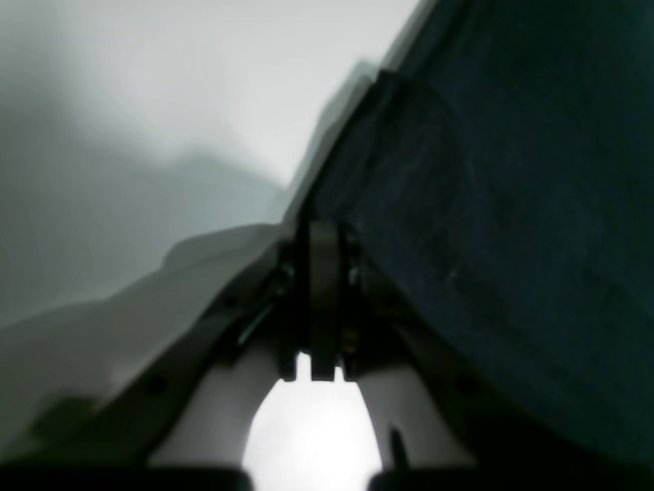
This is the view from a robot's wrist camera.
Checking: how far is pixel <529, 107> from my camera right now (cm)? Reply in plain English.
Seen from the camera, pixel <529, 107> lies at a depth of 20.1 cm.
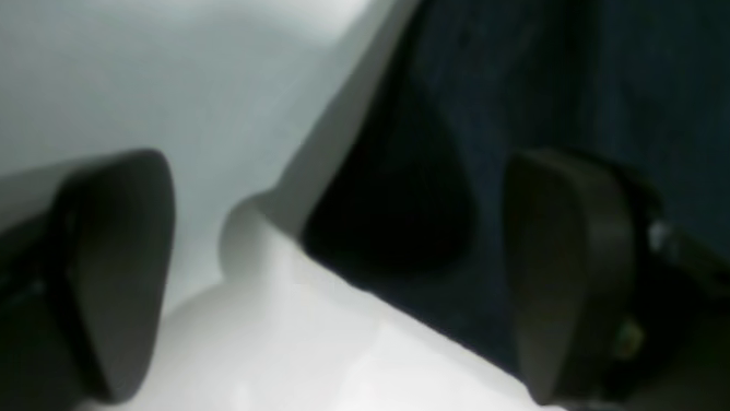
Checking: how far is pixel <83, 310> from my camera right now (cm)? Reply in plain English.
Seen from the camera, pixel <83, 310> lies at a depth of 7.6 cm.
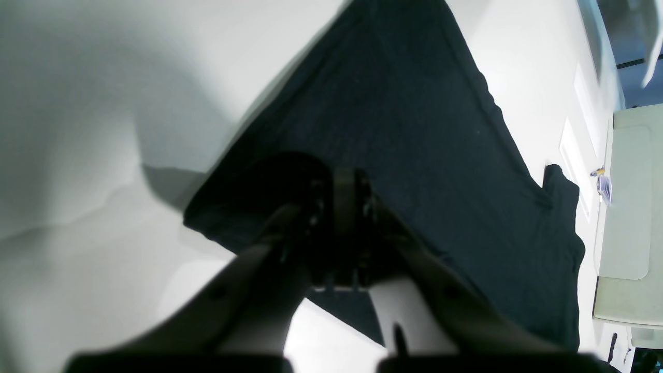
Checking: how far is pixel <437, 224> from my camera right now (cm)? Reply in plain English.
Seen from the camera, pixel <437, 224> lies at a depth of 27.8 cm.
